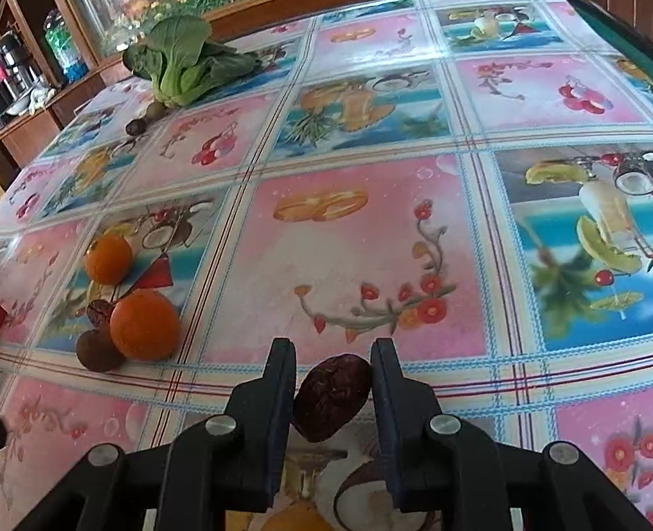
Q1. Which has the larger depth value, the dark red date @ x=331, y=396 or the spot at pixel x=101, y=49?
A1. Ranking the dark red date @ x=331, y=396 and the spot at pixel x=101, y=49 by depth, the farther comes out as the spot at pixel x=101, y=49.

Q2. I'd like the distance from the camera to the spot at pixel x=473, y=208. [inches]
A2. The distance from the camera to the spot at pixel x=473, y=208 is 7.1 inches.

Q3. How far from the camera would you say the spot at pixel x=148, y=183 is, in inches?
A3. From the lens, the spot at pixel x=148, y=183 is about 11.5 inches away.

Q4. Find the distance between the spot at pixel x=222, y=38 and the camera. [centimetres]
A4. The spot at pixel x=222, y=38 is at a depth of 108.2 centimetres.

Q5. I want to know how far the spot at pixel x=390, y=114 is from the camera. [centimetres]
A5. Measured from the camera, the spot at pixel x=390, y=114 is 25.7 centimetres away.

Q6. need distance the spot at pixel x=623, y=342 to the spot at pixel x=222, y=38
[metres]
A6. The Euclidean distance from the spot at pixel x=623, y=342 to the spot at pixel x=222, y=38 measures 1.302 metres.

